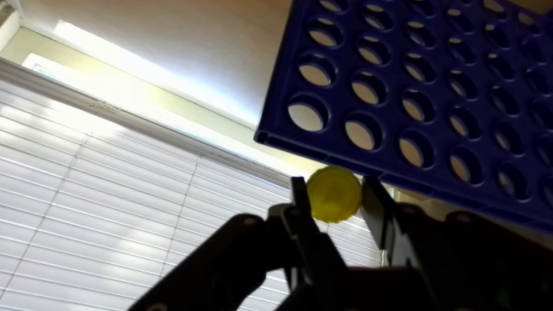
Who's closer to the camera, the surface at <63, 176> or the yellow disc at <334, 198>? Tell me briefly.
Should be the yellow disc at <334, 198>.

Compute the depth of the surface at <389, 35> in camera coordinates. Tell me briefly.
Close to 0.214 m.

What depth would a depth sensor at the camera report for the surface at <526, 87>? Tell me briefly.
Looks like 0.233 m.

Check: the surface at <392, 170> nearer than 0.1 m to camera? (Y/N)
N

